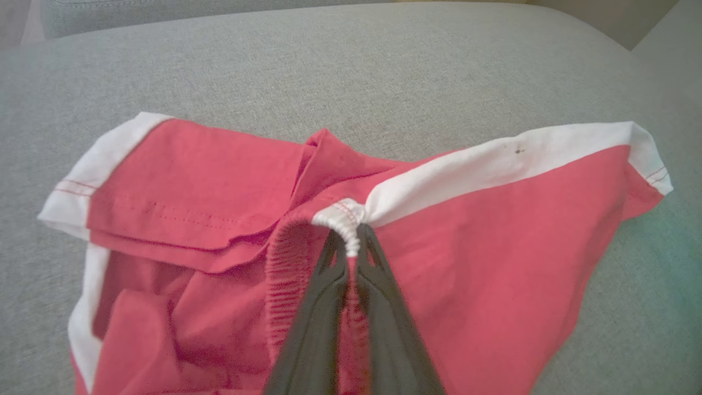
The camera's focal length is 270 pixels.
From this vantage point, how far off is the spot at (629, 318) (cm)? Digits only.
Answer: 16.3
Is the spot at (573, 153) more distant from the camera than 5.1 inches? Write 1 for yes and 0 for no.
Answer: 1
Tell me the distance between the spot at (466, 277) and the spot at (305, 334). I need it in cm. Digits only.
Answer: 8.8
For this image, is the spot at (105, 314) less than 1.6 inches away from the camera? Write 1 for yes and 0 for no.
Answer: 0
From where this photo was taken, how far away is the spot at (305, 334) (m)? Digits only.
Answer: 0.062
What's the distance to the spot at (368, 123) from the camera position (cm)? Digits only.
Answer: 19.1
